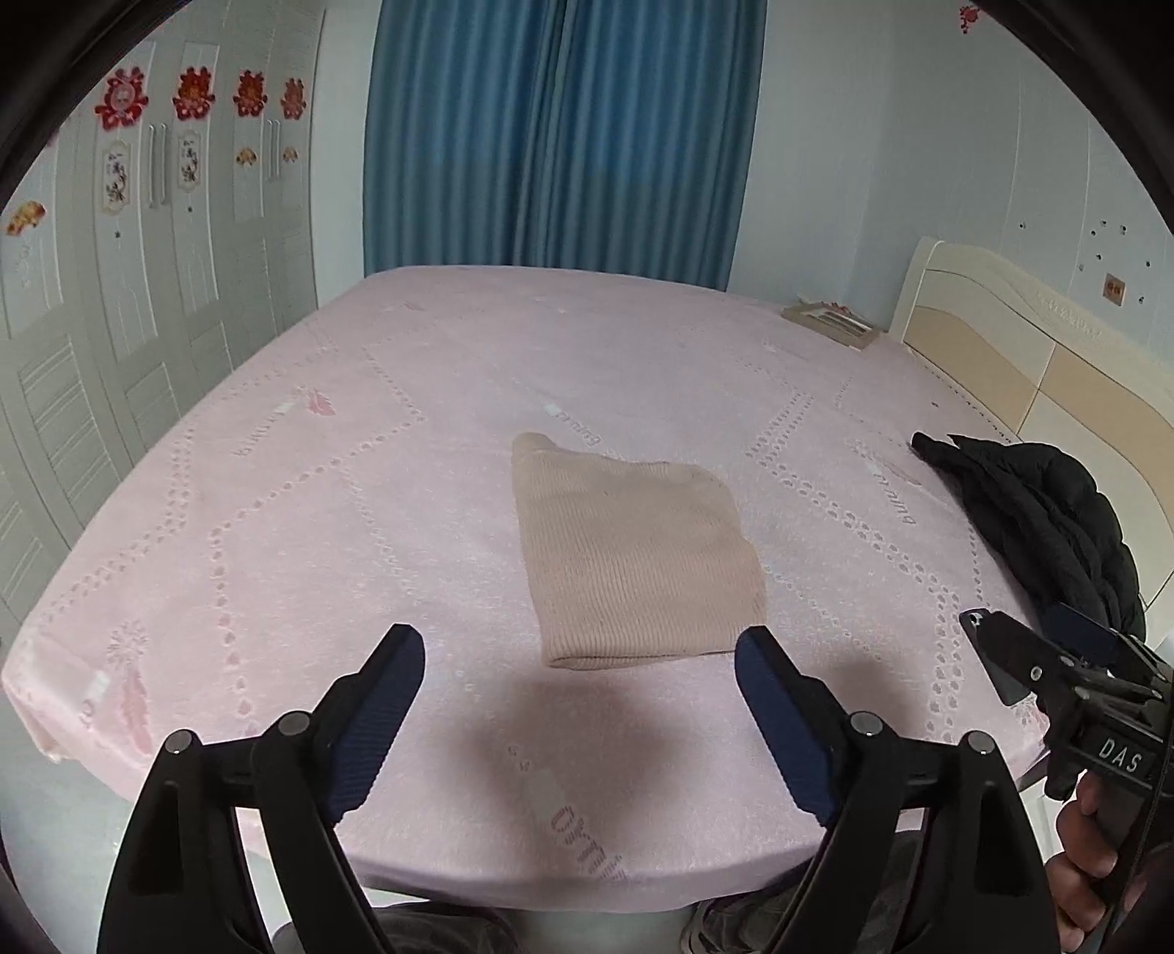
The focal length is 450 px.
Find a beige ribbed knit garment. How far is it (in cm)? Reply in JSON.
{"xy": [635, 558], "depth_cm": 37.8}
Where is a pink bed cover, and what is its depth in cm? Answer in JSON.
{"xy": [294, 514], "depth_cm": 45.0}
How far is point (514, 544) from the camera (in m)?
0.451
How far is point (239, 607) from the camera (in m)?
0.343
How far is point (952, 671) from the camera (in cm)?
35.6
